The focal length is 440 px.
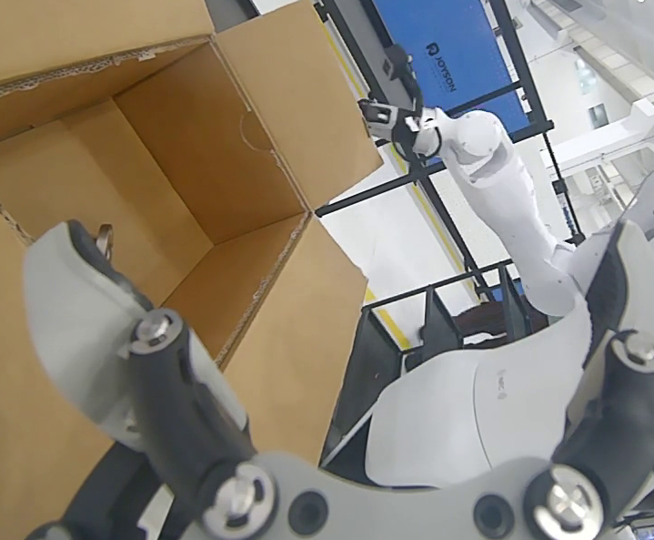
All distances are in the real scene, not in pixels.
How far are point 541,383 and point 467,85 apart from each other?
9.547ft

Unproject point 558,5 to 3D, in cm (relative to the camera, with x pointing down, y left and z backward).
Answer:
(-398.5, -346.4, -562.1)

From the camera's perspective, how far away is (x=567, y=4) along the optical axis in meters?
5.629

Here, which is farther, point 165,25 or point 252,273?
point 252,273

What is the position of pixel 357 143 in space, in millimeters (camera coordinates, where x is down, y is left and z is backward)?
(-160, -37, -545)

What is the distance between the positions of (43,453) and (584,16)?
24.658ft

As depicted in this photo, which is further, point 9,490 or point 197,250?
point 197,250

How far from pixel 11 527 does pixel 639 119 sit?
21.092 feet

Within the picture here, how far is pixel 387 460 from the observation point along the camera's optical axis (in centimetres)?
61.6

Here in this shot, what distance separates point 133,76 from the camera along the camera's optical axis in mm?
452

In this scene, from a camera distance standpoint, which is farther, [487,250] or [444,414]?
[487,250]

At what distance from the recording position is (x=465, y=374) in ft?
1.893

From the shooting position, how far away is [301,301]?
46.6 centimetres

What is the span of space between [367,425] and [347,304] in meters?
0.340

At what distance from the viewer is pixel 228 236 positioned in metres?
0.601

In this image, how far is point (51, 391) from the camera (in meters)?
0.236

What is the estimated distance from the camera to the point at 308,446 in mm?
392
